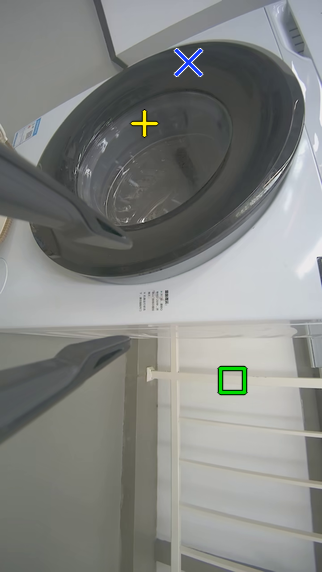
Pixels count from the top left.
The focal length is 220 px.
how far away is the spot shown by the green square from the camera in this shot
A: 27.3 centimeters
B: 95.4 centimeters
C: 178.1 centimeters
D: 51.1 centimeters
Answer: B: 95.4 centimeters
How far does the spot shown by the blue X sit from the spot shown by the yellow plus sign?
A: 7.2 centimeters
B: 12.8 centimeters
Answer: B: 12.8 centimeters
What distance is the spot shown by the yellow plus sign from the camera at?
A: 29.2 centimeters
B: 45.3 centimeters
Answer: B: 45.3 centimeters
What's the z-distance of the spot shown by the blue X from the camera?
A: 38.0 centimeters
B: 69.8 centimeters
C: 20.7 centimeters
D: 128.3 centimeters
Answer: A: 38.0 centimeters
